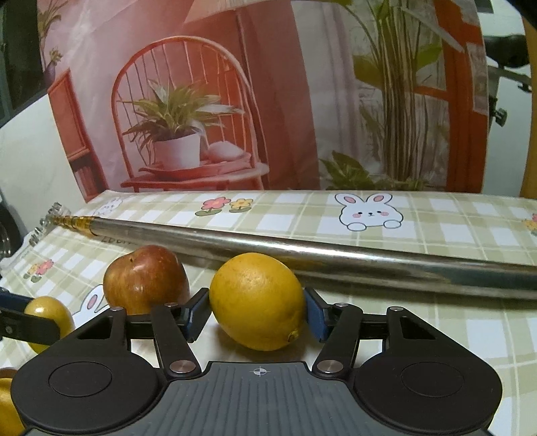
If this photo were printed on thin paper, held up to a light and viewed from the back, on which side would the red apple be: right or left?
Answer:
right
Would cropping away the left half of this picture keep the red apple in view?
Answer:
no
